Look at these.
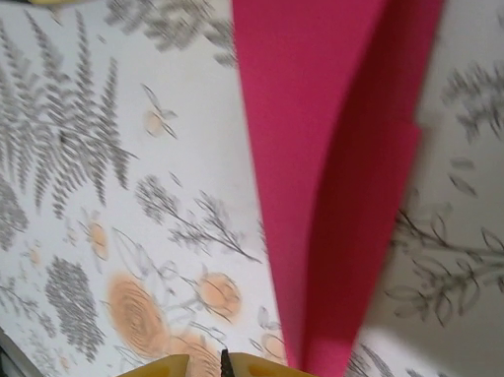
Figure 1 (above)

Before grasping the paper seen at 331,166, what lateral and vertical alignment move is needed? 3.0 cm right, 4.5 cm up
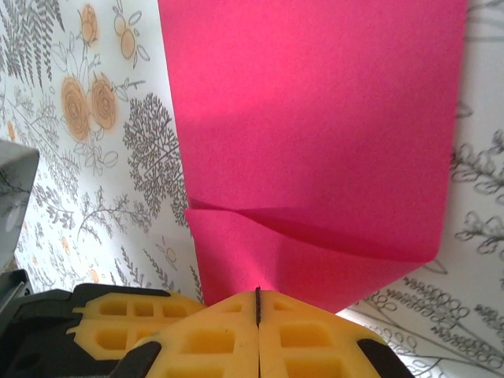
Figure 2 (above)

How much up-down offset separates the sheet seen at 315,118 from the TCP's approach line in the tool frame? 5.3 cm up
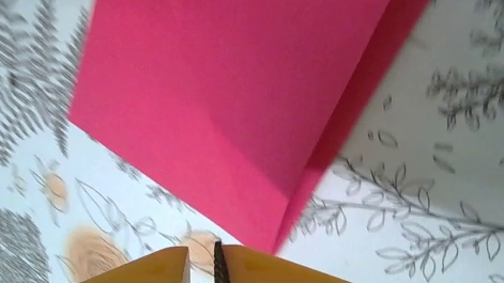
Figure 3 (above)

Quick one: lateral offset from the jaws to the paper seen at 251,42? 1.3 cm right
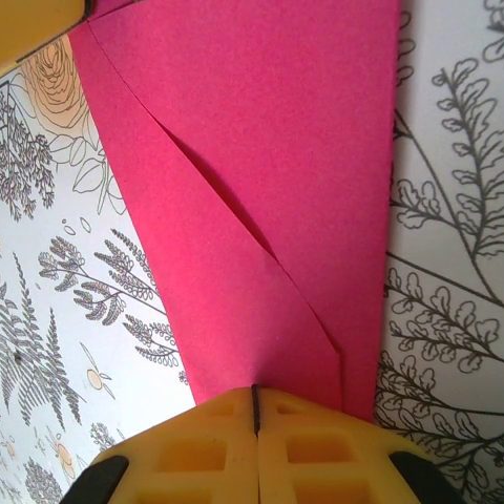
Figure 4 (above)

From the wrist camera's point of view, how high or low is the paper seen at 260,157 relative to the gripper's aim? 5.6 cm up
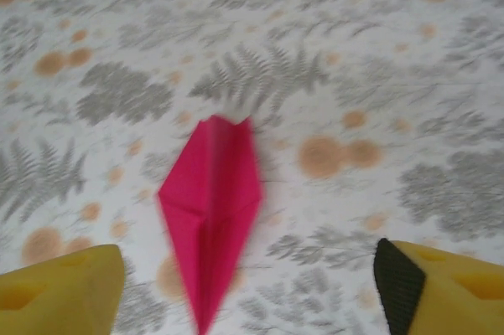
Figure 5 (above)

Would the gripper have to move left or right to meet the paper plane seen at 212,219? left
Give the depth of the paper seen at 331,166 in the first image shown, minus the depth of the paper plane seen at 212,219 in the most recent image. -19.6 cm
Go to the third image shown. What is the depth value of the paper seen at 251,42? 11.6 cm
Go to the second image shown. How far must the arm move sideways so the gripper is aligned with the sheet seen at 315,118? 1.6 cm right
